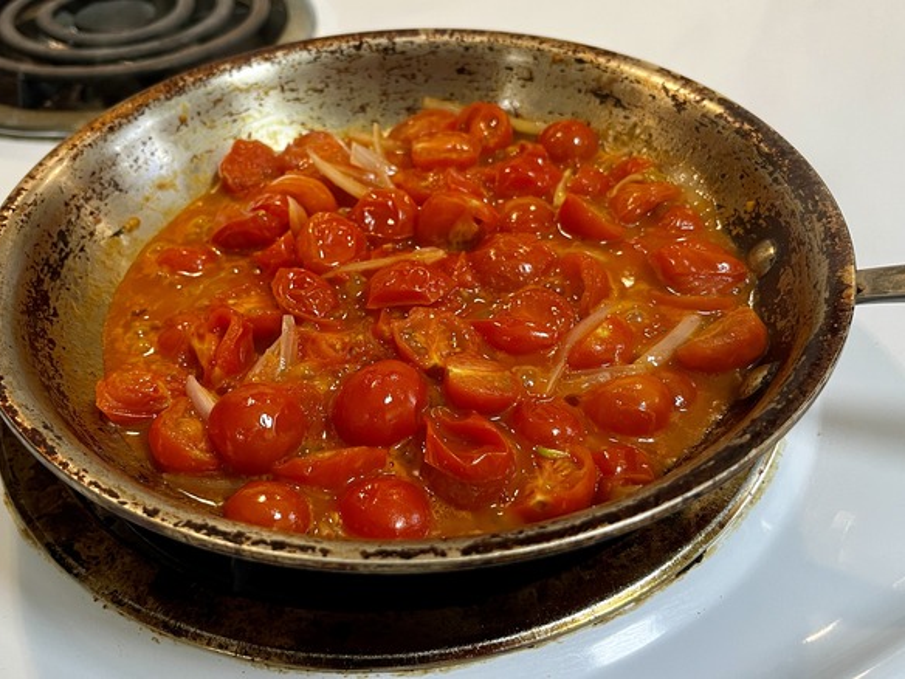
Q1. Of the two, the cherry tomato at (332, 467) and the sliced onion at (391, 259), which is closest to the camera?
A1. cherry tomato

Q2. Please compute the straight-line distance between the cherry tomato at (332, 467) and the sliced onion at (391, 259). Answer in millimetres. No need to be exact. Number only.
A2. 84

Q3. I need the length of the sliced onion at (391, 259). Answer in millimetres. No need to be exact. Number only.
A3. 38

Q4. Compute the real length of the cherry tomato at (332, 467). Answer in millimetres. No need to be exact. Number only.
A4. 29

